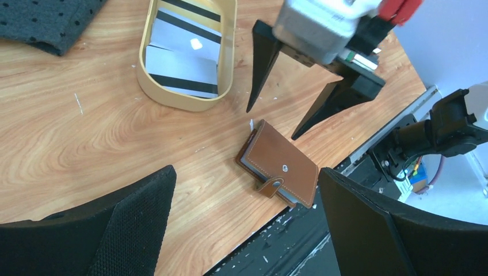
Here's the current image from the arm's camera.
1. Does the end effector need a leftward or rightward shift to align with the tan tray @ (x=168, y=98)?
left
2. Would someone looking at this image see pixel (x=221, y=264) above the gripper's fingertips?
no
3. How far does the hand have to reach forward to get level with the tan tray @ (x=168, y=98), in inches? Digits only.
4.6
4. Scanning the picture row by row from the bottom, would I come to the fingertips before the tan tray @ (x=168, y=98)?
yes
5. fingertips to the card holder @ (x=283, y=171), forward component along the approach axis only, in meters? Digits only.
0.085
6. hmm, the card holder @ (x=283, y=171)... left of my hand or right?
right
